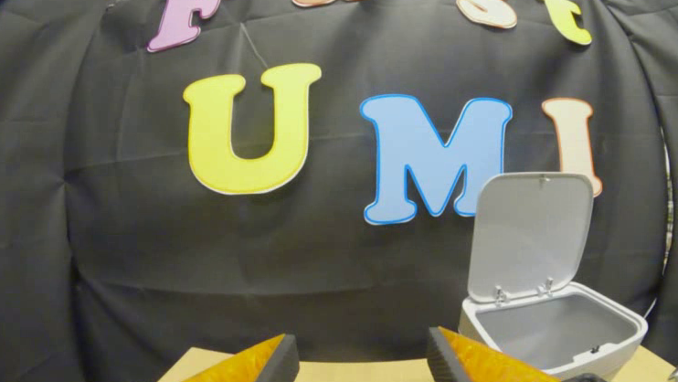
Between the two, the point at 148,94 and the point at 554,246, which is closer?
the point at 554,246

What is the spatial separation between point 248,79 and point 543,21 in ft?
3.177

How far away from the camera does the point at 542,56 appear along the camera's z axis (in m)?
0.642

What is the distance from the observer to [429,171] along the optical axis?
65.6 cm

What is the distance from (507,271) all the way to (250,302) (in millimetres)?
602

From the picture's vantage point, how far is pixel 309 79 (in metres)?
0.668

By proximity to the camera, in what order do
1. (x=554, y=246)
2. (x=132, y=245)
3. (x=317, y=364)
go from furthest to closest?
(x=132, y=245)
(x=317, y=364)
(x=554, y=246)

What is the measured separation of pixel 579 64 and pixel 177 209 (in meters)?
1.323

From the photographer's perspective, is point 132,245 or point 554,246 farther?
point 132,245

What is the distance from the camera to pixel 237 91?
673 millimetres

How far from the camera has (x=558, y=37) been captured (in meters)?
0.639

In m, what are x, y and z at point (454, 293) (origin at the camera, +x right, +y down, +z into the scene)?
(0.286, 0.289, 0.645)

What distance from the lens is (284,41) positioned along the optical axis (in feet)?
2.241

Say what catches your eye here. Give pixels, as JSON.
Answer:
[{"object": "bin", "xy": [553, 332]}, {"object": "black cloth wall", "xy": [46, 189]}]

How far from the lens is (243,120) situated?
680mm

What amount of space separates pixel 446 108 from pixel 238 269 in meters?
0.686

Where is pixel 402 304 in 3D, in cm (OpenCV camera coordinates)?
(15.3, 31.6, 65.3)

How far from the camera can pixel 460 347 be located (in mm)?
105
